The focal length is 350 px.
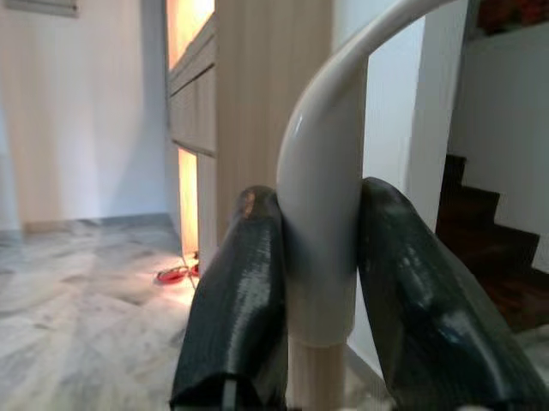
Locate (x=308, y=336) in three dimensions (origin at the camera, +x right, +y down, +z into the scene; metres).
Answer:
(0.010, 0.039, 0.097)

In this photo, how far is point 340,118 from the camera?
2.90 inches

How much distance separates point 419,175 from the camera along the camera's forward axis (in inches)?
37.13

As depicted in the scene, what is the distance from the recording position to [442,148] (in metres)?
0.95

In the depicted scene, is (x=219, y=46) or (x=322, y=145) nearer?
(x=322, y=145)

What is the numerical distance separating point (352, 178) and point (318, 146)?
0.01m

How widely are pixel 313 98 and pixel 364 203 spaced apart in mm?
28

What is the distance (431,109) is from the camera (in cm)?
92.7

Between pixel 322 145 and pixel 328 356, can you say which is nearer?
pixel 322 145

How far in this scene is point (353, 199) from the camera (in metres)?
0.08

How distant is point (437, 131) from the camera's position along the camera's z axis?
0.94m

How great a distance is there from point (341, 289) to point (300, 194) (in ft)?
0.10

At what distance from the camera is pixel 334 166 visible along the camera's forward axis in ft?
0.25

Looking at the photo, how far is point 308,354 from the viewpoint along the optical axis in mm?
101

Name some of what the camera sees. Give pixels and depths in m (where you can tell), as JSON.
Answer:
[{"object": "dark staircase", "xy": [479, 249]}, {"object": "pale curved grip", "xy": [329, 197], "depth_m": 0.079}]

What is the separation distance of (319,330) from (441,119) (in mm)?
988

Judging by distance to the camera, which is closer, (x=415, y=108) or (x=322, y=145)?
(x=322, y=145)

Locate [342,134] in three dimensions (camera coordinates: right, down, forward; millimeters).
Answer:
(15, -14, 75)
